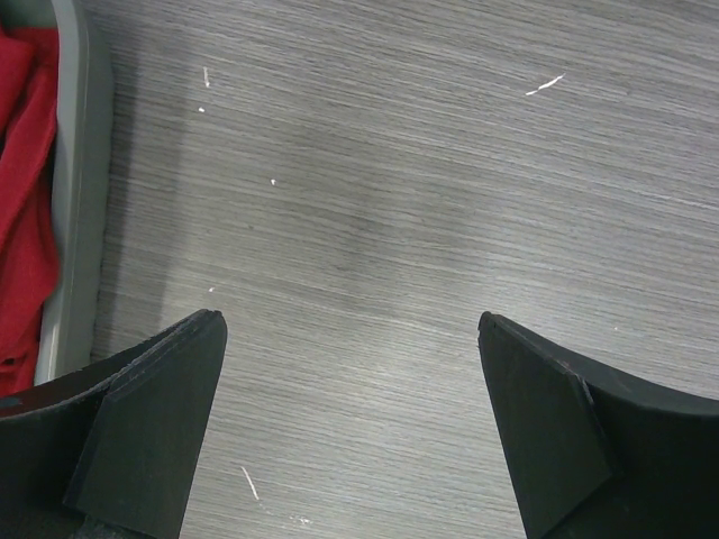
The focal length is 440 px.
Input: Is the red fabric at x=28, y=253 right of the gripper or left of it?
Output: Left.
Input: if the hand moves 9 centimeters straight ahead, does it still fall short of the red fabric at x=28, y=253
Output: No.
